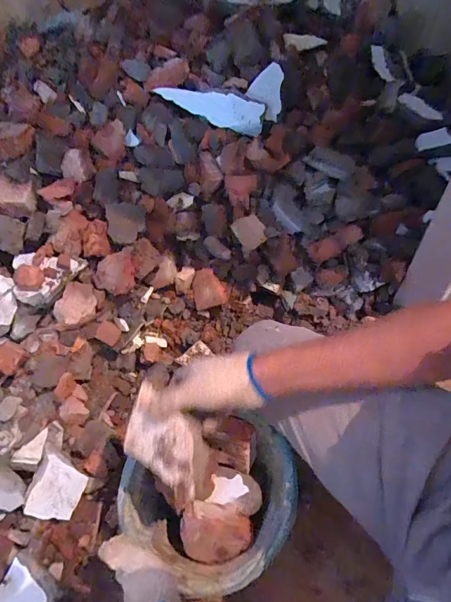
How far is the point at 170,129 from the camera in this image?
797mm

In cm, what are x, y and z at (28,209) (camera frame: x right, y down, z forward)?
(-38.5, -17.7, 71.8)

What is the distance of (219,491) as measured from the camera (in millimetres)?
608

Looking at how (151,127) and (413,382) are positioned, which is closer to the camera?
(413,382)

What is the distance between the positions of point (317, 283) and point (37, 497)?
2.175 feet

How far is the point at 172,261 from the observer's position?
0.826 meters

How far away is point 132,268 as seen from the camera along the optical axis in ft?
2.473

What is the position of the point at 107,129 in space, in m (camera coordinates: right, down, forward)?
(-0.239, -0.347, 0.747)

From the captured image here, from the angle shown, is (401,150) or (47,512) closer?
(47,512)

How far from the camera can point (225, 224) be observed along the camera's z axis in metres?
0.831

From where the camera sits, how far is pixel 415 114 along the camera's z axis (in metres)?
0.880

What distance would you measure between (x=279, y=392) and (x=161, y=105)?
0.663 m

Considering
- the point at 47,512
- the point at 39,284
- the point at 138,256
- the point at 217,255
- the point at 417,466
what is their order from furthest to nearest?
the point at 217,255 → the point at 138,256 → the point at 39,284 → the point at 47,512 → the point at 417,466

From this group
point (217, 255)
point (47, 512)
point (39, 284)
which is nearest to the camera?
point (47, 512)

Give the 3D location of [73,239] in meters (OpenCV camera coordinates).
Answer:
(-0.301, -0.122, 0.727)

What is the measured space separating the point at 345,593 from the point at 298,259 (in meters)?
0.610

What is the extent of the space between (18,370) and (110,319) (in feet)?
0.618

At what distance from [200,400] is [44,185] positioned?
0.576 m

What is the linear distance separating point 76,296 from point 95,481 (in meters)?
0.347

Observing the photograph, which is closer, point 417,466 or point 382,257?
point 417,466

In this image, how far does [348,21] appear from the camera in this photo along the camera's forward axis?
1.090m

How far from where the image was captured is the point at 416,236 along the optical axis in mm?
782

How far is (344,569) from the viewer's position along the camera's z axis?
1.970 ft
